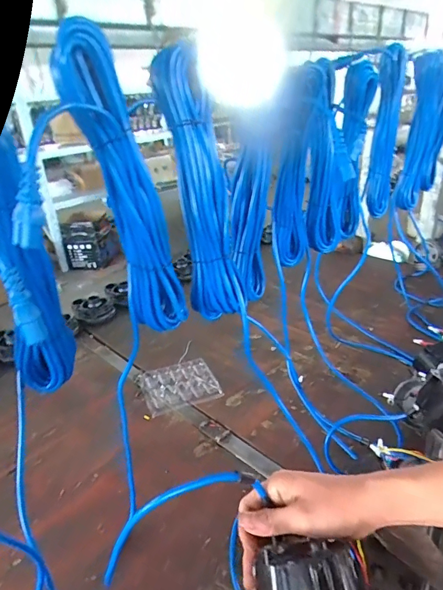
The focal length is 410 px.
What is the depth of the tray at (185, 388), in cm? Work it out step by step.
Edges: (142, 396), (214, 375)
Actual size ≈ 18.2 cm
Size in pixels = √((214 − 142)² + (396 − 375)²) = 75 px
Distance from the camera = focal length × actual size ÷ size in pixels = 410 × 18.2 ÷ 75 = 99.5 cm
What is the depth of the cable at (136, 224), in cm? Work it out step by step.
Edges: (67, 17), (170, 329)
Actual size ≈ 37.3 cm
Size in pixels = √((170 − 67)² + (329 − 17)²) = 329 px
Distance from the camera = focal length × actual size ÷ size in pixels = 410 × 37.3 ÷ 329 = 46.5 cm
